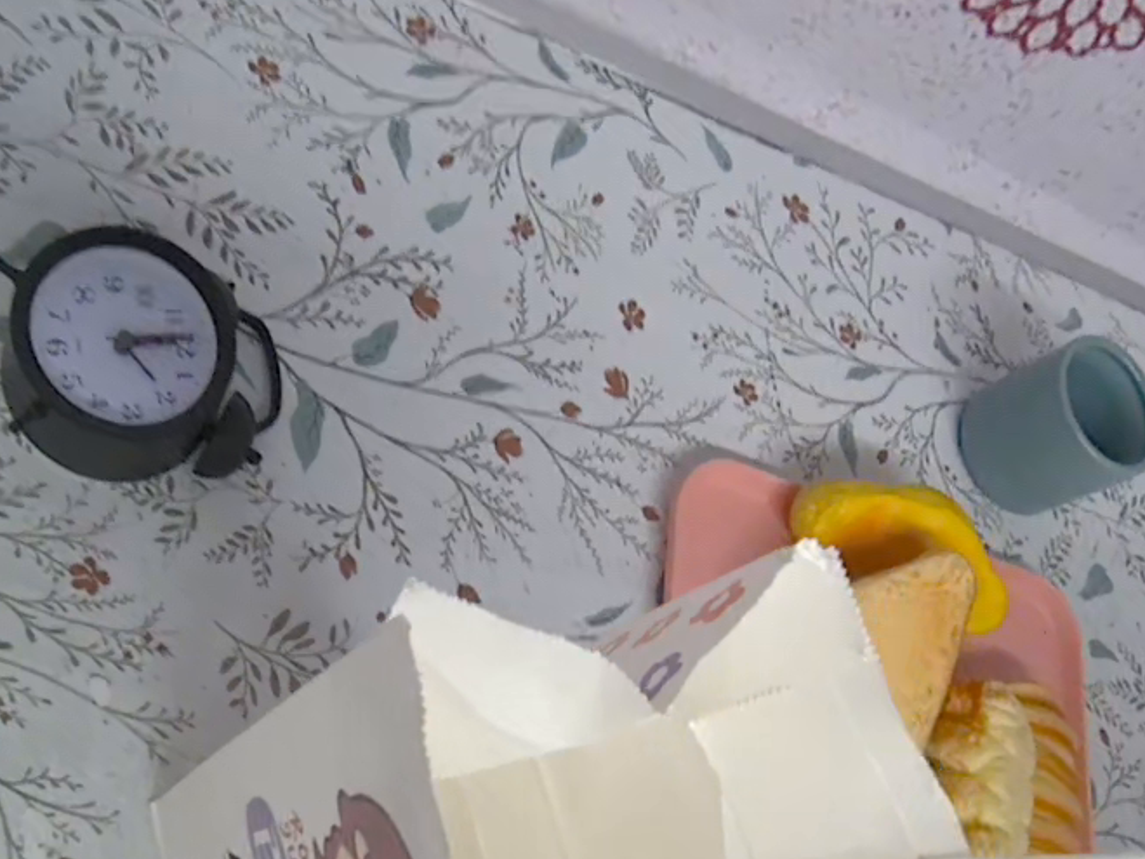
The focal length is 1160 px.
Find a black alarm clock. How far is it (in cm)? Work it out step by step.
Location: (127, 326)
Endpoints: (136, 229), (144, 477)
Span in the image = √((144 - 136)² + (477 - 229)²) = 248 px
Real span ≈ 9.2 cm
Depth = focal length × real span / span in the image = 1160 × 9.2 / 248 = 43.0 cm
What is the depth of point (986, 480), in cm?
66.6
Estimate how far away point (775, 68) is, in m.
0.688
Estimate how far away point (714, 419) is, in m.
0.606
